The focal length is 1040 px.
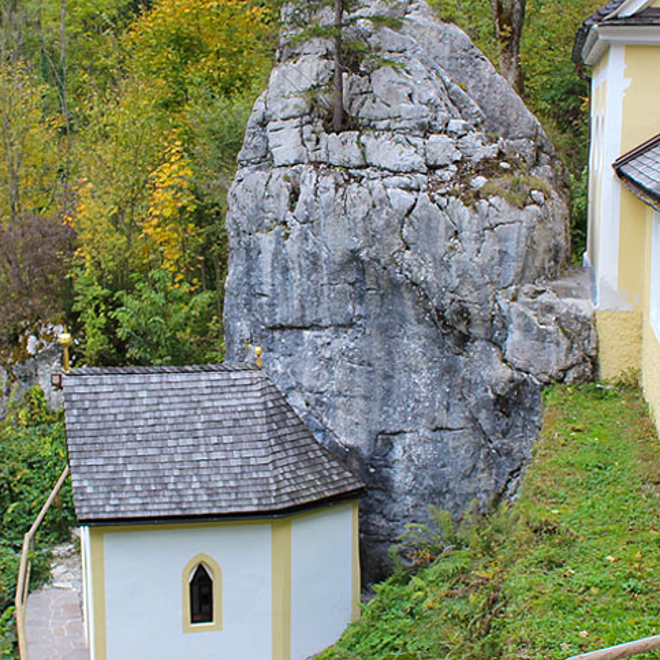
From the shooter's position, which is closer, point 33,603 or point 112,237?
point 33,603

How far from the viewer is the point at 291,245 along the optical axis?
16.9 meters

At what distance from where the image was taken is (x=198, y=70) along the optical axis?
1055 inches

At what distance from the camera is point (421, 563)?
15.7 m

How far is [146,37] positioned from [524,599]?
22.4 meters

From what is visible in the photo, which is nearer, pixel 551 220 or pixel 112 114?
pixel 551 220

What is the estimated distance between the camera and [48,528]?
18.7m

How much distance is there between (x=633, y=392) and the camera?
569 inches

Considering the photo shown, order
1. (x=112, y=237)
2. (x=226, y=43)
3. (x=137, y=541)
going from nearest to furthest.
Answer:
(x=137, y=541) → (x=112, y=237) → (x=226, y=43)

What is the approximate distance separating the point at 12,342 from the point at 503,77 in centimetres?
1227

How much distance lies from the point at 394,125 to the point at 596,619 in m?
10.4

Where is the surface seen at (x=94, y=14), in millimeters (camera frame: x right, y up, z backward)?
(-8368, 11256, -36212)

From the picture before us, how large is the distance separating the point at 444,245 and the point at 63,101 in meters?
22.3

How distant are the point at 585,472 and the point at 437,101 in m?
7.48

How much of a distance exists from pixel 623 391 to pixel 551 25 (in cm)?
1317

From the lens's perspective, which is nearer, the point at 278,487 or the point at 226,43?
the point at 278,487

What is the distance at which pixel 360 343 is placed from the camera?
16757 millimetres

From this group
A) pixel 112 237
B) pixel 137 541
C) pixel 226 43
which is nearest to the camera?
pixel 137 541

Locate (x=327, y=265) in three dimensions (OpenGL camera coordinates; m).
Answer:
(-0.05, 1.04, -16.71)

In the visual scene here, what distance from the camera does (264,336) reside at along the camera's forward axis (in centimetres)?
1768

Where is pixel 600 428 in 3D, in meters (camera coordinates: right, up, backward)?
(3.30, -1.20, -13.00)

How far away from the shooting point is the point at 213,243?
2457 cm

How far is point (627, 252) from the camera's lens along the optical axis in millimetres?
14507
